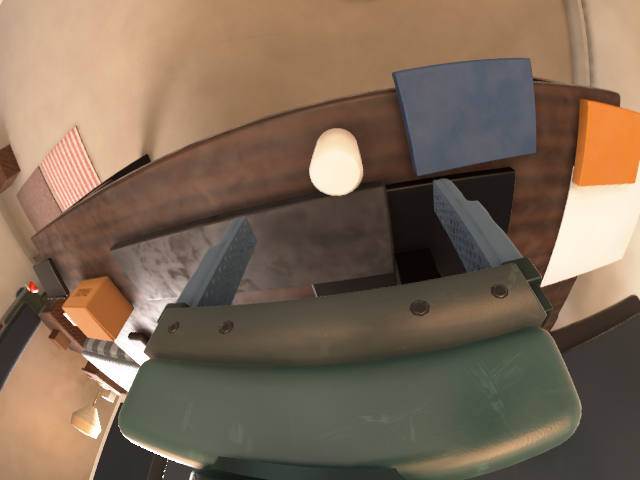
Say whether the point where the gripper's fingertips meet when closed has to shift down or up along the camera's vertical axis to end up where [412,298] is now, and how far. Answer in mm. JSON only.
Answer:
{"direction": "down", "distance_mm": 30}

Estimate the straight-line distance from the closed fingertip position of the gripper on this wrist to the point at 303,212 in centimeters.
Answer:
22.4

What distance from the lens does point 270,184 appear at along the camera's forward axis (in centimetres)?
37.9

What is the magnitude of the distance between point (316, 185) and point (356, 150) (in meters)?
0.058

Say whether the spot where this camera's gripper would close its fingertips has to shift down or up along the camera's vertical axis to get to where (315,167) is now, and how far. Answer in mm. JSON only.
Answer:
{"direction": "up", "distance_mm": 57}

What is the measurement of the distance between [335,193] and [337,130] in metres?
0.096

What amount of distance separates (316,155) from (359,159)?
4.4 cm

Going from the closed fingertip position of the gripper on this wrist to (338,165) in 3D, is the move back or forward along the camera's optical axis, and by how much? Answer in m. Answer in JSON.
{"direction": "forward", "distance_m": 0.107}

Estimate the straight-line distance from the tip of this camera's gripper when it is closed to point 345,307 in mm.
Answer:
94

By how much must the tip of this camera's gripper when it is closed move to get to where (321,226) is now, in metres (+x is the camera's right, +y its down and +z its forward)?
(-0.009, -0.003, 0.232)

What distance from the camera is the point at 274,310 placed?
0.068m

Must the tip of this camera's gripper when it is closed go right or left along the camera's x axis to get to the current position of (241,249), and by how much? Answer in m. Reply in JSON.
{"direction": "left", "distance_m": 0.055}

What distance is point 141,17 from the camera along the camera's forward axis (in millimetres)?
691

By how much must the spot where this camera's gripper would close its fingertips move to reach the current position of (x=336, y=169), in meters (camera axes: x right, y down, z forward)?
(0.006, -0.055, 0.110)

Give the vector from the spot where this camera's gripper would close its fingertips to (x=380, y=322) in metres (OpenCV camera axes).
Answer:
(0.003, 0.035, -0.095)

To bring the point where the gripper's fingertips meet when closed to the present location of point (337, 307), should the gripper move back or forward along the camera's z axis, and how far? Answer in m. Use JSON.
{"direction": "back", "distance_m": 0.088}

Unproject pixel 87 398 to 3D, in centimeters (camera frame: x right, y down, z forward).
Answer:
(-293.8, 200.3, 198.6)

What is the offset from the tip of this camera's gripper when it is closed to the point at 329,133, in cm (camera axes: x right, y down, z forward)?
(0.0, -11.4, 15.5)

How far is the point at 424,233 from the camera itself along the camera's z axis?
387mm

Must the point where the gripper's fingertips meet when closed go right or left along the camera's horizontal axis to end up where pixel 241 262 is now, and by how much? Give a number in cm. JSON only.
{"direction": "left", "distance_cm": 5.5}
